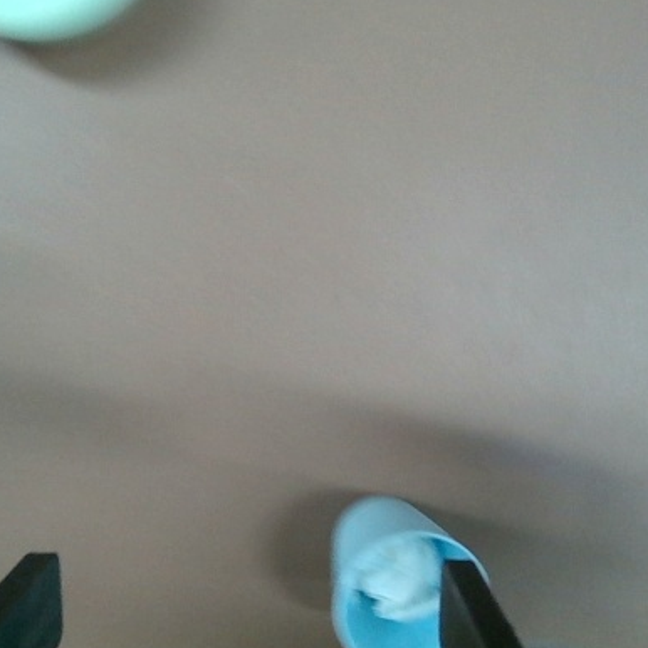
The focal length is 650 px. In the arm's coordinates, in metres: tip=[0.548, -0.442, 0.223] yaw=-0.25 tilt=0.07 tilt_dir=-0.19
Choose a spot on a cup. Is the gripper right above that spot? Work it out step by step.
Cup: at (386, 611)
Spot straight below the gripper: (249, 422)
Offset right in the picture ≈ 0.070 m
Offset up in the picture ≈ -0.093 m
Picture right, in the arm's axes = (cos(yaw), sin(yaw)) = (cos(-0.25), sin(-0.25)) = (0.969, -0.247)
Picture up, in the arm's axes = (-sin(yaw), cos(yaw)) = (0.247, 0.969)
Move = offset right × picture right + offset up × picture up = 0.070 × (0.969, -0.247) + (-0.093) × (0.247, 0.969) = (0.045, -0.107) m
Target = tip + move = (0.548, -0.442) + (0.045, -0.107) = (0.593, -0.549) m
Length of the move = √(0.045² + (-0.107)²) = 0.116 m
Lined up (within 0.02 m)? 0.116 ≥ 0.02, so no
